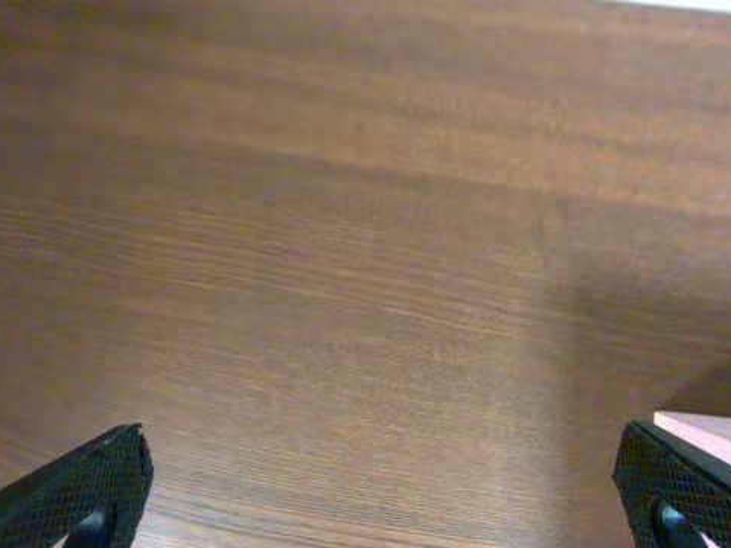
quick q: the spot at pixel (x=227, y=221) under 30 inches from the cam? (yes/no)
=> yes
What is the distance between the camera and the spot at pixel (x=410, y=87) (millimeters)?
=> 363
